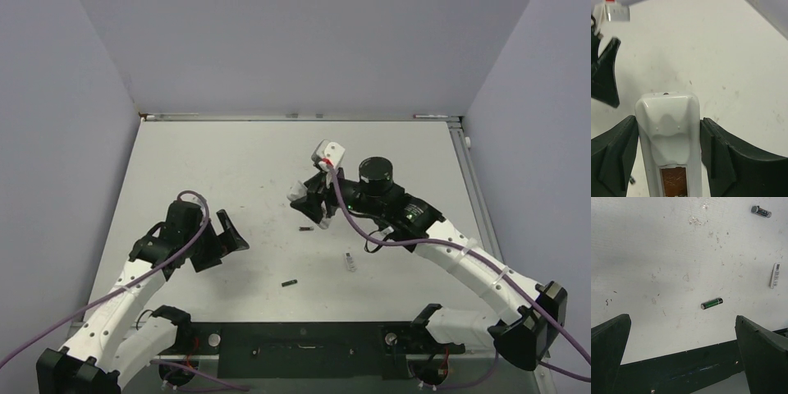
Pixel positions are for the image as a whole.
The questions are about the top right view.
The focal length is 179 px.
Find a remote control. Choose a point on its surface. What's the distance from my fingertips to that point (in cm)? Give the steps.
Where the fingertips would meet: at (669, 120), depth ≈ 14.9 cm
Remote control: at (669, 143), depth ≈ 13.4 cm
Forward = object depth - fingertip depth = 13.4 - 14.9 = -1.5 cm
Right of the fingertips ≈ 0.0 cm
Down from the fingertips ≈ 1.6 cm
Straight-line distance = √(forward² + right² + down²) = √((-1.5)² + 0.0² + 1.6²) = 2.2 cm
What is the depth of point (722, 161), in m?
0.086
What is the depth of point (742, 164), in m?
0.063
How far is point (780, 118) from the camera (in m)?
0.447
